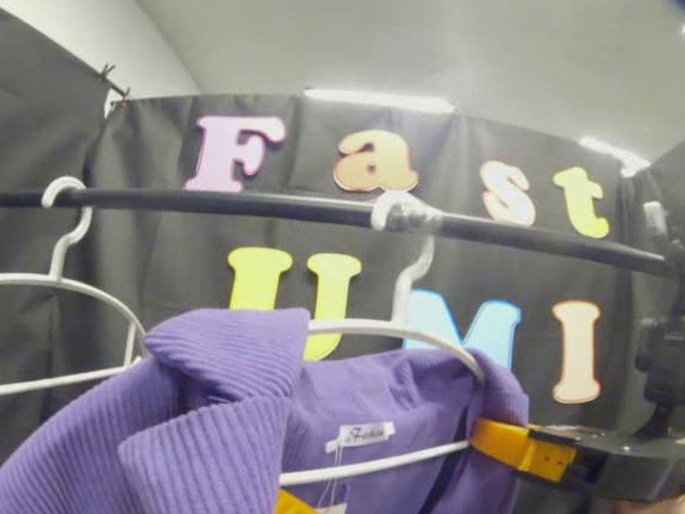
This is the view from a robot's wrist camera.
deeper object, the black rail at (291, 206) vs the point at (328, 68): point at (328, 68)
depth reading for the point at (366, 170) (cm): 113
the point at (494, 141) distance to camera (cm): 122
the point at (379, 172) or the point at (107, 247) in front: point at (107, 247)
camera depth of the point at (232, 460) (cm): 9
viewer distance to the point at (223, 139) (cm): 110
